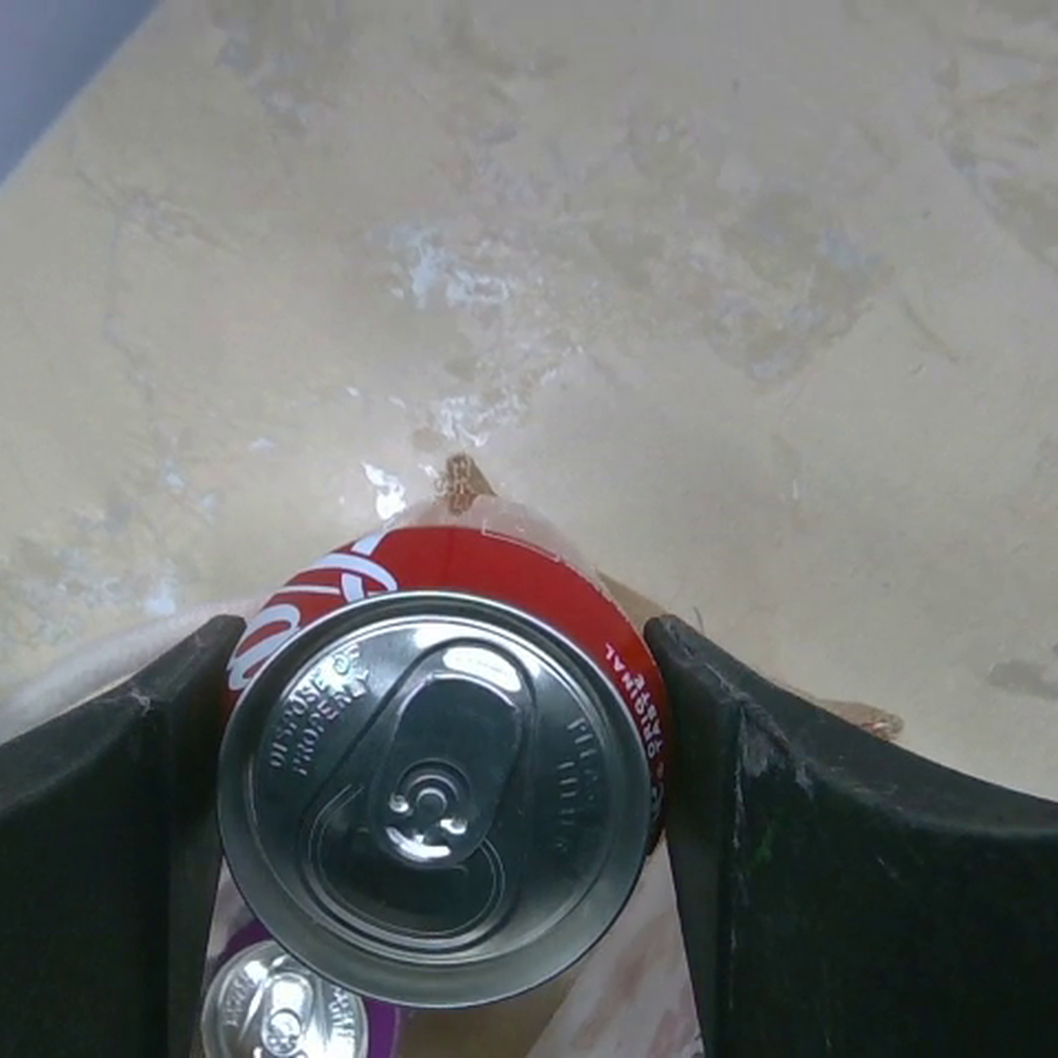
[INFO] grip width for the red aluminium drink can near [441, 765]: 0.062 m
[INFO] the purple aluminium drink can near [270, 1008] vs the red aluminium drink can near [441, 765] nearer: the red aluminium drink can
